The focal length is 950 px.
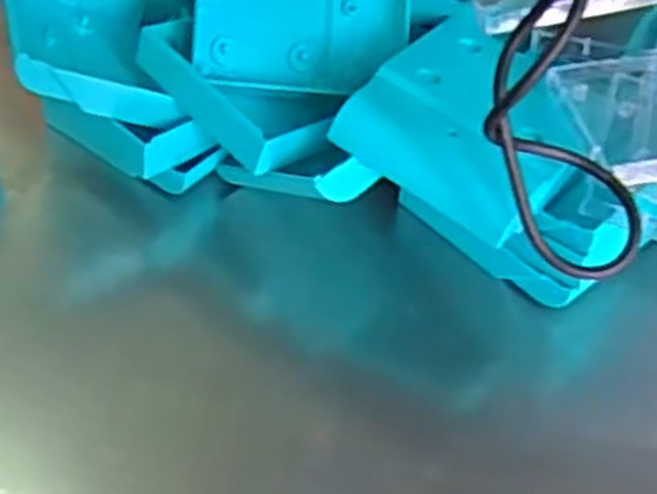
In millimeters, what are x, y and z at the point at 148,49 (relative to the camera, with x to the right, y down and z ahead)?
(-95, -105, 498)

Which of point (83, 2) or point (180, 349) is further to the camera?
point (83, 2)

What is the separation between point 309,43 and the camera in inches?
20.26

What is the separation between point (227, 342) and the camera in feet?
1.56

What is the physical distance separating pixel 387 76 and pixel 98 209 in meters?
0.18

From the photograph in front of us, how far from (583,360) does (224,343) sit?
179mm

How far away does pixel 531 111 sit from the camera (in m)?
0.46

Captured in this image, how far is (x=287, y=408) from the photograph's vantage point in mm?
445

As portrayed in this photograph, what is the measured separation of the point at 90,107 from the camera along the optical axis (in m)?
0.48

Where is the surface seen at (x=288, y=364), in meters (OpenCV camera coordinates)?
(-0.020, 0.057, 0.469)

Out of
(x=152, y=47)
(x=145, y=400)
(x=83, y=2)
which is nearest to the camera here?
(x=145, y=400)

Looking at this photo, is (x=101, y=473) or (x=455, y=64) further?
(x=455, y=64)

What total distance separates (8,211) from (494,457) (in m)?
0.29

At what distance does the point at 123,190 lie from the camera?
0.54 m

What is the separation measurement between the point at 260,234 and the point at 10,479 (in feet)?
0.63

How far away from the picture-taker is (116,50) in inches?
21.50

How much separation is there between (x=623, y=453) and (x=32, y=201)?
0.33 meters

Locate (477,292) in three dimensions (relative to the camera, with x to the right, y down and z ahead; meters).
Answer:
(0.078, 0.024, 0.497)

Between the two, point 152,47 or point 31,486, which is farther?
point 152,47

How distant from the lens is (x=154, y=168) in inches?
19.64

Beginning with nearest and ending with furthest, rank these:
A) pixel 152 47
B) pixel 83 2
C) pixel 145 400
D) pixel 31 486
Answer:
pixel 31 486 → pixel 145 400 → pixel 152 47 → pixel 83 2

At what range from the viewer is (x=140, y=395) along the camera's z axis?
0.45 metres

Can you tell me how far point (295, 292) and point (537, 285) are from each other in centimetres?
12.6
